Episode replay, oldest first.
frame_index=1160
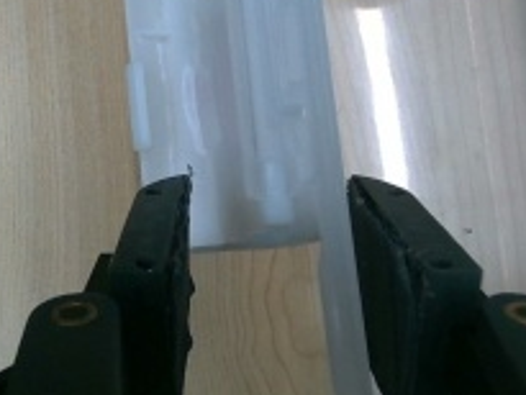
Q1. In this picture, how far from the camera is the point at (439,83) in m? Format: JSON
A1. {"result_m": 0.18}

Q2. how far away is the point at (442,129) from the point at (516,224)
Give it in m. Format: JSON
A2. {"result_m": 0.04}

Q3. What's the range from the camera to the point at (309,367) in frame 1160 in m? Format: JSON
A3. {"result_m": 0.17}

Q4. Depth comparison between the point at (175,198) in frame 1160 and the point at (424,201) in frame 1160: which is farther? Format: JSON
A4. {"result": "point at (424,201) in frame 1160"}

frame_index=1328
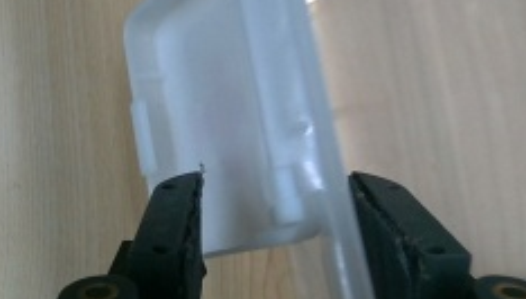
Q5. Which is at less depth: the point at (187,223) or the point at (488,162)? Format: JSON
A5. {"result": "point at (187,223)"}

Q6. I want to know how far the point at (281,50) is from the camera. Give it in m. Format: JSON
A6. {"result_m": 0.08}

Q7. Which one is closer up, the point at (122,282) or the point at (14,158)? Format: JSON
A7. {"result": "point at (122,282)"}

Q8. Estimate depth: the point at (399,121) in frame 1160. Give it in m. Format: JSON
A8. {"result_m": 0.18}

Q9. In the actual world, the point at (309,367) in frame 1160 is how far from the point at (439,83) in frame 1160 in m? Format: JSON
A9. {"result_m": 0.10}

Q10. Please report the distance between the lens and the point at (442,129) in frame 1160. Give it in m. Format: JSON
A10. {"result_m": 0.18}

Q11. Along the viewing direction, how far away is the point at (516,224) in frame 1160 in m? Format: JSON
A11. {"result_m": 0.17}

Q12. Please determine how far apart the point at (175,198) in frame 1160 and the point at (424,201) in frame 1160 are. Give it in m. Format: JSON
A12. {"result_m": 0.10}

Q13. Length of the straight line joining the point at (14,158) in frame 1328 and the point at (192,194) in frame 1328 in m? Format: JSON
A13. {"result_m": 0.12}

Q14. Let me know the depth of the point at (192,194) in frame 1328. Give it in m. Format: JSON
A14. {"result_m": 0.09}

